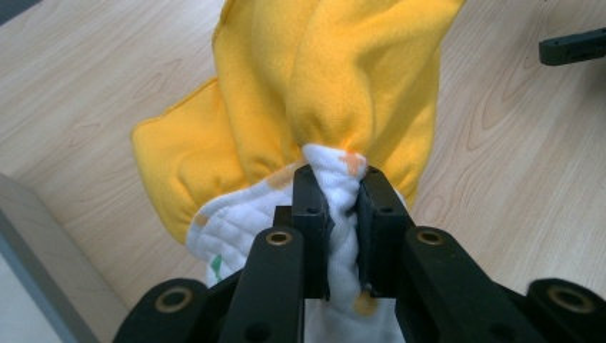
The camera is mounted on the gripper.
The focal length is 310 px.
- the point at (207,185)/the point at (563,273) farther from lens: the point at (563,273)
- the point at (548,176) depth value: 26 centimetres
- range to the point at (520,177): 26 centimetres
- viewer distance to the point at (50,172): 27 centimetres
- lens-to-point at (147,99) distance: 29 centimetres
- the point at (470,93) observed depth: 29 centimetres
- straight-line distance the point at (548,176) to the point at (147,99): 36 centimetres
